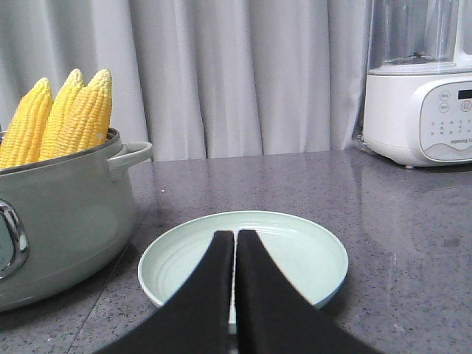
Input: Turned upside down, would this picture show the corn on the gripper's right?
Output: Yes.
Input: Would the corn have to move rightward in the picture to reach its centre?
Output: Yes.
